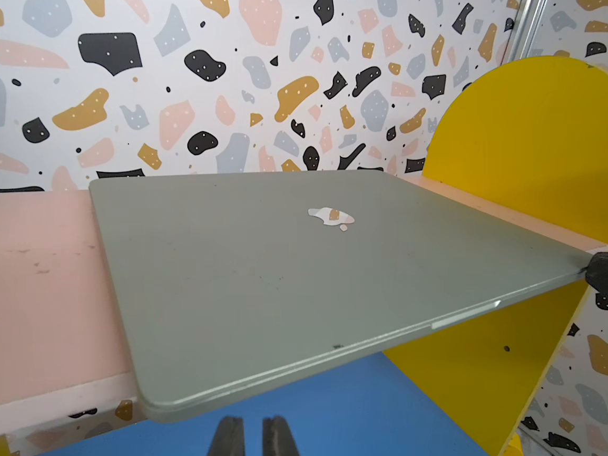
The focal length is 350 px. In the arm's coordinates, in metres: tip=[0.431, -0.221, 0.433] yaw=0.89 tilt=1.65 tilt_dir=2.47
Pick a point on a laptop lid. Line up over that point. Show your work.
Laptop lid: pixel (304, 277)
Spot straight below the gripper: (256, 441)
Gap right in the picture ≈ 0.022 m
Gap up in the picture ≈ 0.084 m
Picture right, in the arm's axes = (cos(yaw), sin(yaw)) = (cos(0.89), sin(0.89)) = (0.629, 0.777)
Picture up, in the arm's axes = (-sin(yaw), cos(yaw)) = (-0.777, 0.629)
Move = gap right * picture right + gap up * picture up = 0.022 * (0.629, 0.777) + 0.084 * (-0.777, 0.629) = (-0.051, 0.070) m
Goal = tip + move = (0.431, -0.221) + (-0.051, 0.070) = (0.380, -0.151) m
Length of the move = sqrt((-0.051)^2 + 0.070^2) = 0.087 m
Lined up before moving (within 0.02 m)? 0.087 >= 0.02, so no
